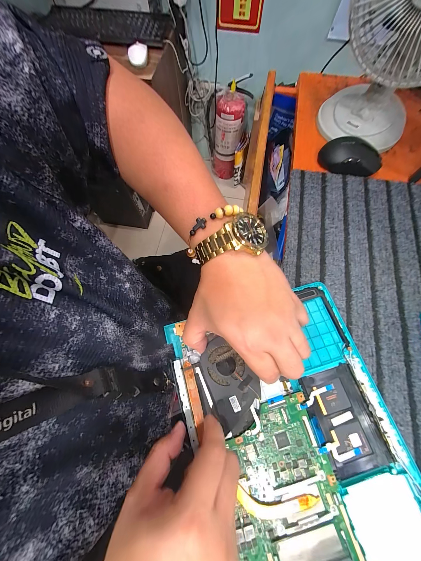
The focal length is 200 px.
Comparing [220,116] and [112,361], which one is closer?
[112,361]

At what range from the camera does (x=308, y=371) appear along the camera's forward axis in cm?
25.6

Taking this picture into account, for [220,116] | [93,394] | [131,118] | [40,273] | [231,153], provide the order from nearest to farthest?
[40,273] → [93,394] → [131,118] → [220,116] → [231,153]

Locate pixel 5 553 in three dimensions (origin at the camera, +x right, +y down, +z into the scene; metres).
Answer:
(-0.144, 0.192, 0.144)

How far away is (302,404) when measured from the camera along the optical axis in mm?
239

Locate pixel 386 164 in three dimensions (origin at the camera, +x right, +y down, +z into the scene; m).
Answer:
(0.319, -0.210, 0.371)

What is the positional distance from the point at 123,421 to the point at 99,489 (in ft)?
0.195

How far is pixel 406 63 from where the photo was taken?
11.09 inches

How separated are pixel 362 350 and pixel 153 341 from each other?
0.276 metres

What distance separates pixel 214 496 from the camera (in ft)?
0.501

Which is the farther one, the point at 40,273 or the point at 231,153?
the point at 231,153

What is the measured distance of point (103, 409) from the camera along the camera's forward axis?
0.218 m

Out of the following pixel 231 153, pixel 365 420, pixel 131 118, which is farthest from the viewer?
pixel 231 153

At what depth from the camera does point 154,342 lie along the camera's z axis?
277 mm

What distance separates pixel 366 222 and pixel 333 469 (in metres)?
0.339

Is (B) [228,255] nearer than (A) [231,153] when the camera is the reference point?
Yes

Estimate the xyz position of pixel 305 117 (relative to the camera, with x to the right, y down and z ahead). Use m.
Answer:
(0.193, -0.333, 0.418)

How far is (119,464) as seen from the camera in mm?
229

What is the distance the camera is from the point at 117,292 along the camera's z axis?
22.4 centimetres

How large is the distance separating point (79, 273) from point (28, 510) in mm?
184

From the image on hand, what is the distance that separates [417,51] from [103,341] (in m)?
0.526

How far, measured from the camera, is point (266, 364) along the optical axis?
19.3cm

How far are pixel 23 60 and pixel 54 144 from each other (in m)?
0.052
